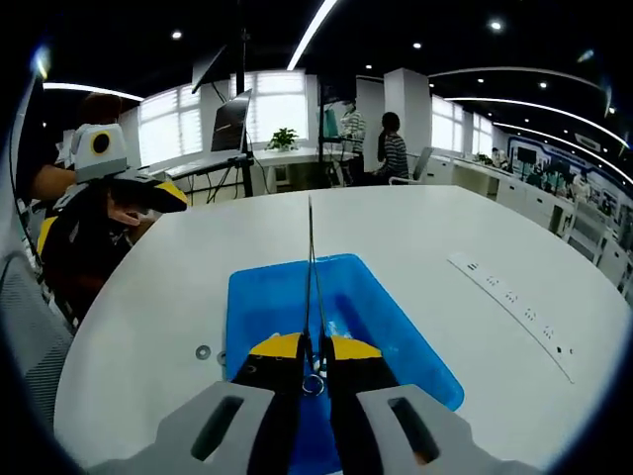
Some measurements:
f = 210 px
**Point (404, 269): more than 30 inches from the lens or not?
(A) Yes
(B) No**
B

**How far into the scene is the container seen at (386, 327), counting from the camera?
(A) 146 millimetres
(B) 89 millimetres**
A

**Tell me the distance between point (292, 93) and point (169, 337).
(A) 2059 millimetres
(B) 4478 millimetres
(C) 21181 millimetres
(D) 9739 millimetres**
B

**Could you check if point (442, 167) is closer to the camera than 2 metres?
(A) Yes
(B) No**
B

